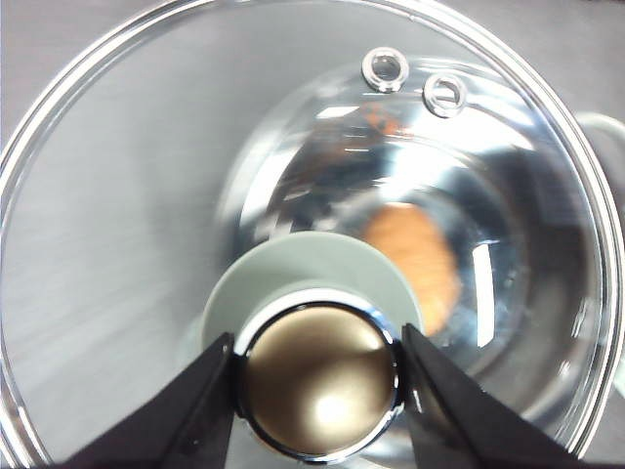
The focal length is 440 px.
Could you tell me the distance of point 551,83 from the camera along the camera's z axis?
41.5 cm

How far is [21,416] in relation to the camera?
0.495 ft

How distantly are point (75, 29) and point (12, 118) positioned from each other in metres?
0.10

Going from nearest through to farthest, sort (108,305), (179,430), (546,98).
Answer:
(179,430), (546,98), (108,305)

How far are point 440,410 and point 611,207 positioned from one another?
0.14 meters

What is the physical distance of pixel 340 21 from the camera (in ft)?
1.36

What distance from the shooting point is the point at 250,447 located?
7.1 centimetres

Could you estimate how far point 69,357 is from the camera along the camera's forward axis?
1.250ft

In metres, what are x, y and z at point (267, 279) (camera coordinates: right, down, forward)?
(-0.015, 0.012, 0.116)

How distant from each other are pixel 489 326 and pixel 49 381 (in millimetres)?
364

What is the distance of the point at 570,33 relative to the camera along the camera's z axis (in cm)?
41.9

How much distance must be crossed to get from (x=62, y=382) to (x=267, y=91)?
1.012ft

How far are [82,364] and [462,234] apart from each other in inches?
13.09

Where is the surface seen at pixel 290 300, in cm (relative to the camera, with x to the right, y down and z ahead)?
(-0.7, 1.4, 9.2)

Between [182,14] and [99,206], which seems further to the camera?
[99,206]

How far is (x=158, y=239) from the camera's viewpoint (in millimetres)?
392

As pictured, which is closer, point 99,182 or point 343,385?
point 343,385

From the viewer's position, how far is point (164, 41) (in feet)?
1.35

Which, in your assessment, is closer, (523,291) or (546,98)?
(546,98)

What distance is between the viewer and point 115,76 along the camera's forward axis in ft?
1.33

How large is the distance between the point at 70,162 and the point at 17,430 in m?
0.31

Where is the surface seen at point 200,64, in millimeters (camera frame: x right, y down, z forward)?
(-114, -155, 409)

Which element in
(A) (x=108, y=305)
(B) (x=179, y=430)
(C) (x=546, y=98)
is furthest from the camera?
(A) (x=108, y=305)
